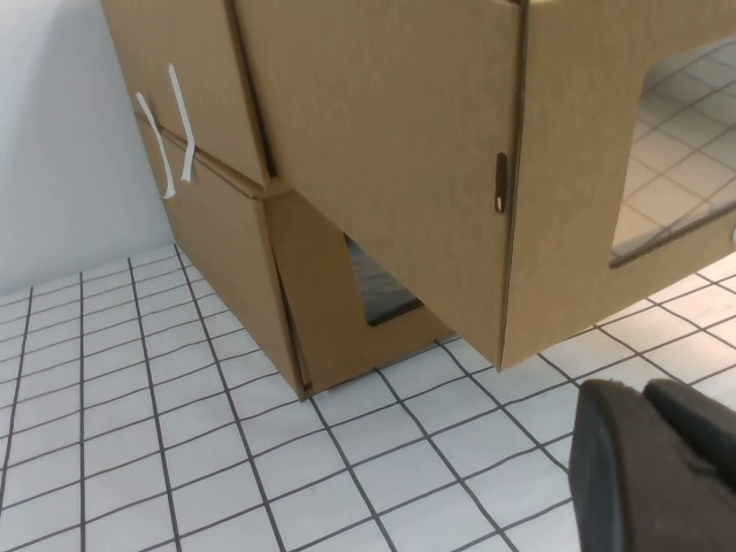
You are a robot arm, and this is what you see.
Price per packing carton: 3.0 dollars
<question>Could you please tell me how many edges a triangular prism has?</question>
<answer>A triangular prism has nine edges.</answer>
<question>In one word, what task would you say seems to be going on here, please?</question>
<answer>Stacking</answer>
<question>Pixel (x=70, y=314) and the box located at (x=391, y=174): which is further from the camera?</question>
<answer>pixel (x=70, y=314)</answer>
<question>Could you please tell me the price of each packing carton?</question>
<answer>Each packing carton costs 3.0 dollars.</answer>
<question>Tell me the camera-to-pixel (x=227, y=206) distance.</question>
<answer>44.8 cm</answer>
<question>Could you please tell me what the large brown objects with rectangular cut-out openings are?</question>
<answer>Cardboard boxes</answer>
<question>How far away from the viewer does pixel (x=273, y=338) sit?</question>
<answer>47.1 cm</answer>
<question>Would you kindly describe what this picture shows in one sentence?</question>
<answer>Brown cardboard boxes with cut-out openings are stacked on a white surface with a black grid, with part of a dark gripper visible at the lower right.</answer>
